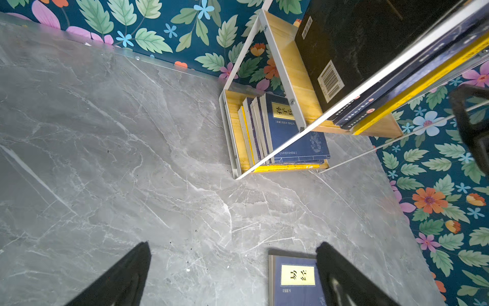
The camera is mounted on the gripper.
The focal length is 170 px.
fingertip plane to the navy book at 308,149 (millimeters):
282
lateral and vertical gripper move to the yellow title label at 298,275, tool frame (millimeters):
right: 130, down: 267
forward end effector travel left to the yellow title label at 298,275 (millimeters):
141
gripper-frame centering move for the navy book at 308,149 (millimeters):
right: 168, down: 72
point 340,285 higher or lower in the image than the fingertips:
lower
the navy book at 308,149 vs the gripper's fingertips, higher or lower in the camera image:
higher
